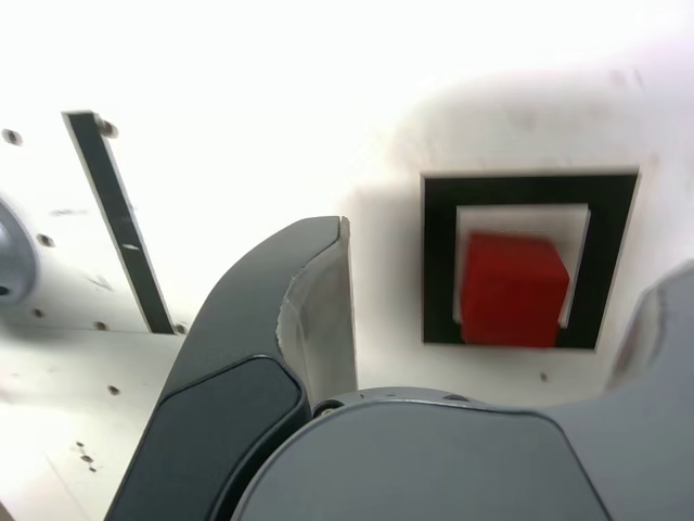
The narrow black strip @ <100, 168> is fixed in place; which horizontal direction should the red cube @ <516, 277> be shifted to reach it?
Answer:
left
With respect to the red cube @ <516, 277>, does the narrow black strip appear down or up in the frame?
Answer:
up
